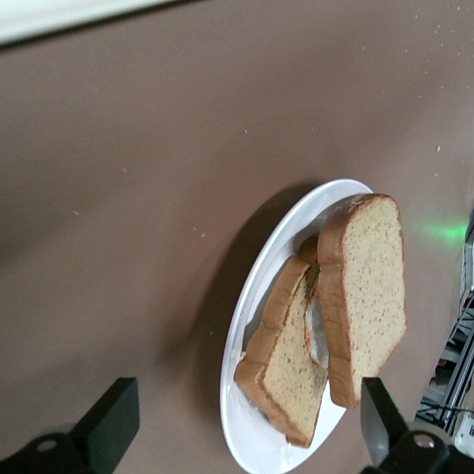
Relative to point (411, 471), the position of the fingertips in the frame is higher.
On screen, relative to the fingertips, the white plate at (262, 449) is lower.
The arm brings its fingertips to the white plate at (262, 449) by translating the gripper 0.002 metres to the right, 0.088 metres down and 0.088 metres forward.
